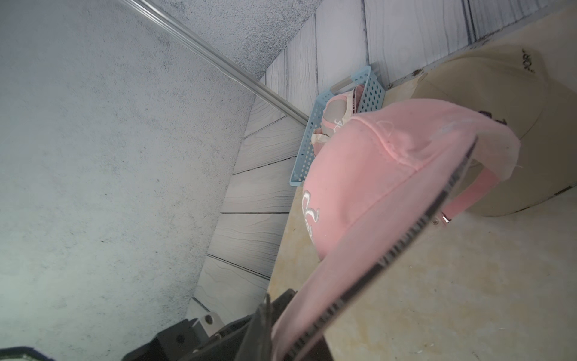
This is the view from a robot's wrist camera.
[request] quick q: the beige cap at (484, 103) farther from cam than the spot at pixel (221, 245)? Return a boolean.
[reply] false
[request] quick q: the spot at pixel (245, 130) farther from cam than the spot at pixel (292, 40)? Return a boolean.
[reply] true
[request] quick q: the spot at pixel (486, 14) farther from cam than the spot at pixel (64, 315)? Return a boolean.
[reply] false
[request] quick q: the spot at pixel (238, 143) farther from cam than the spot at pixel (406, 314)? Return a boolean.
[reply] true
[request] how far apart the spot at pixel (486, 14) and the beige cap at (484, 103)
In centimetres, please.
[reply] 20.3cm
